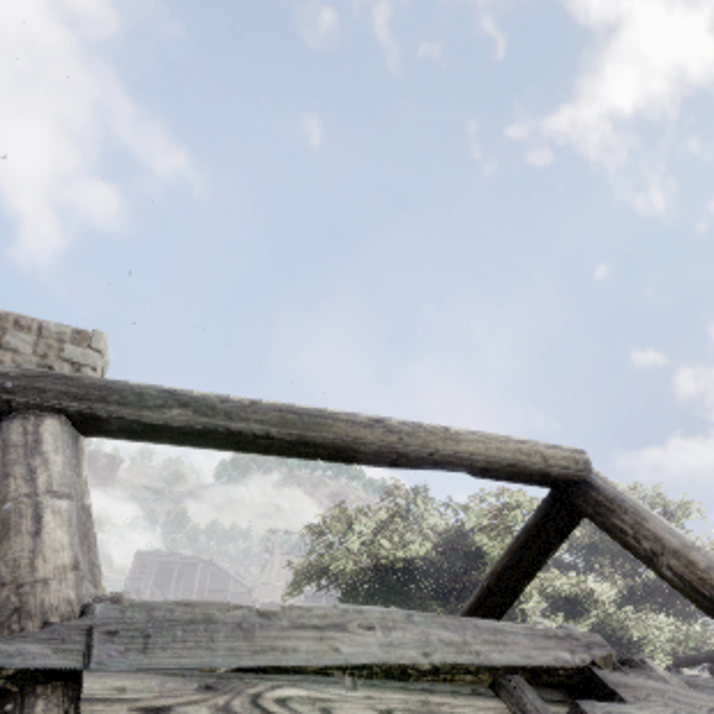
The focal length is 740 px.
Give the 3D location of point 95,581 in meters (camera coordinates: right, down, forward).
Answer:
(-1.15, 1.06, 3.62)

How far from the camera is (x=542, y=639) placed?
368 cm

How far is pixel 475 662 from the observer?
10.7 ft

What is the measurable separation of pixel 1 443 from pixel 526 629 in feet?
11.5

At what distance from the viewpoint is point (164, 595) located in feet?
254

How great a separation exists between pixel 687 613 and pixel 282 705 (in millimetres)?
29998

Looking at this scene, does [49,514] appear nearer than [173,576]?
Yes

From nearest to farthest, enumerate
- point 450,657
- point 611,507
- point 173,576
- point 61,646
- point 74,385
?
point 61,646 → point 450,657 → point 74,385 → point 611,507 → point 173,576

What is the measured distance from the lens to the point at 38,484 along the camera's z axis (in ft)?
14.3

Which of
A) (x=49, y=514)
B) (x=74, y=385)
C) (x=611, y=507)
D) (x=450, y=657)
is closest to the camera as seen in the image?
(x=450, y=657)

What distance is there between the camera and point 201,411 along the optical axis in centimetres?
596

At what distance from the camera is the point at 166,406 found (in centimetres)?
589

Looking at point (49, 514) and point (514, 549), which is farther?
point (514, 549)

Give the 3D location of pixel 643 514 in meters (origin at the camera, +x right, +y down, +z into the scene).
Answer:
(2.59, 1.45, 6.19)

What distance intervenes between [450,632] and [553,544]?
4.29 metres

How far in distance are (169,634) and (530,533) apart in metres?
5.21

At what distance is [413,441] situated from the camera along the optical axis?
6478 millimetres

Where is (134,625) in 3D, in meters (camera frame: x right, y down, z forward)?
(-0.81, 1.05, 2.97)

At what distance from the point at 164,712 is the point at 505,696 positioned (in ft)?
4.90

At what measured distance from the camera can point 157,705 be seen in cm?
256

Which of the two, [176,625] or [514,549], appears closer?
[176,625]

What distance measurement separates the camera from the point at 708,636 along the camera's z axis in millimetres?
24396

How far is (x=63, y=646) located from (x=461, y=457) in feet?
14.1
